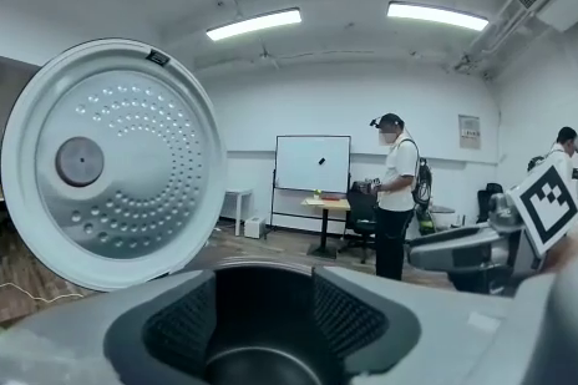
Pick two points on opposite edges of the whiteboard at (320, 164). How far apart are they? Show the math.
True span ~ 116.4 cm
Endpoints: (275, 164), (349, 164)
Span in pixels = 349 - 275 = 74 px
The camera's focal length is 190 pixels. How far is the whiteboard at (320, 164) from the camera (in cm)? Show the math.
Depth = focal length * true span / span in pixels = 190 * 116.4 / 74 = 298.9 cm
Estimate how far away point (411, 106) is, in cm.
246.1
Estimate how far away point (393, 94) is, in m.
2.55
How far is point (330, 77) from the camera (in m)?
2.87
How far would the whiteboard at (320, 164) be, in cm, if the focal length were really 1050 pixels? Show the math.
Depth = focal length * true span / span in pixels = 1050 * 116.4 / 74 = 1651.6 cm
